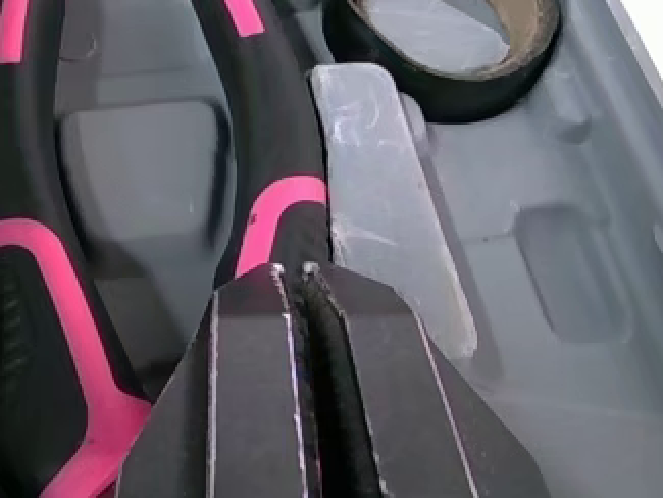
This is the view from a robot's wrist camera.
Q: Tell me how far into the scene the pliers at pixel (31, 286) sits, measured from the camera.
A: ~0.10 m.
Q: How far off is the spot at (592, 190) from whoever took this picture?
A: ~0.13 m.
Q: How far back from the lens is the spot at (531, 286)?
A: ~0.13 m.
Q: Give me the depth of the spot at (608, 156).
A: ~0.14 m.
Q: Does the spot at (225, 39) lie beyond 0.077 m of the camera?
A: Yes.
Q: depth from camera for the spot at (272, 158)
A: ~0.12 m.
